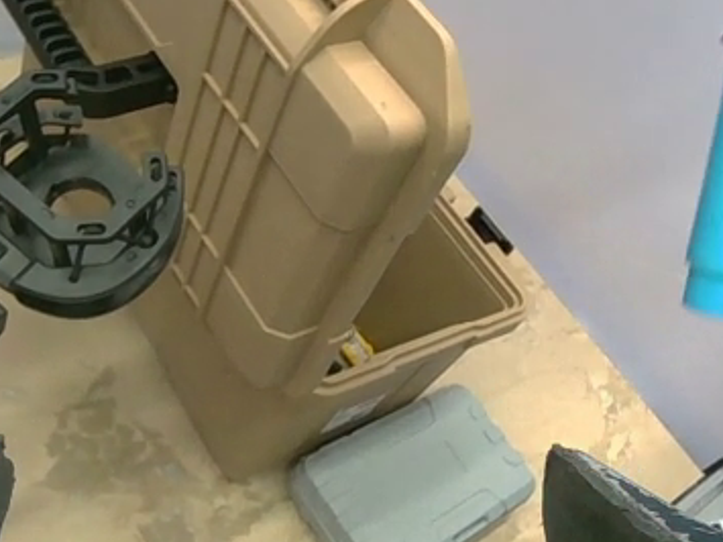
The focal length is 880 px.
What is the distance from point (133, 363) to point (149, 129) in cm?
24.8

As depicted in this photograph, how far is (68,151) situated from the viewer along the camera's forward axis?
412 mm

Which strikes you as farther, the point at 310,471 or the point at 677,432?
the point at 677,432

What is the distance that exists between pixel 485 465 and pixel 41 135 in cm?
47.5

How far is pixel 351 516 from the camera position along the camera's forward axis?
643 millimetres

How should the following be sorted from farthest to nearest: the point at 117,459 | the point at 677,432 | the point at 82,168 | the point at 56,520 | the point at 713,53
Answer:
the point at 677,432 → the point at 713,53 → the point at 117,459 → the point at 56,520 → the point at 82,168

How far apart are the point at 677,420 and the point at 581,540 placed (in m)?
0.90

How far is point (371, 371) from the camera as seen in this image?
57.4cm

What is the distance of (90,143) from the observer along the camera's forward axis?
1.364 feet

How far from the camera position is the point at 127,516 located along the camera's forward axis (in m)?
0.61

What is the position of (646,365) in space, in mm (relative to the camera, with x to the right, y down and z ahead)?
(311, 105, 969)

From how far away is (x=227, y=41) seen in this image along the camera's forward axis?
0.40m

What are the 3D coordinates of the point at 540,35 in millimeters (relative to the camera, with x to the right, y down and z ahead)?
(195, -257, 982)

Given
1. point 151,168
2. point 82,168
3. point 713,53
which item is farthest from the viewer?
point 713,53

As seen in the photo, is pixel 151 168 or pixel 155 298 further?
pixel 155 298

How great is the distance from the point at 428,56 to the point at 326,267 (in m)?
0.11

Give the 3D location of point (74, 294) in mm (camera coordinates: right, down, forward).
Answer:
(-117, 10, 350)

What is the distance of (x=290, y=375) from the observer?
19.33 inches

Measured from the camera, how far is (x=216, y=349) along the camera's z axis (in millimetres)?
614

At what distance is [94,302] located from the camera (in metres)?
0.36

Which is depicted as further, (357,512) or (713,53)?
(713,53)

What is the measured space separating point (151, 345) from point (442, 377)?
11.32 inches

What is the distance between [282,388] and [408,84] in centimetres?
21.5
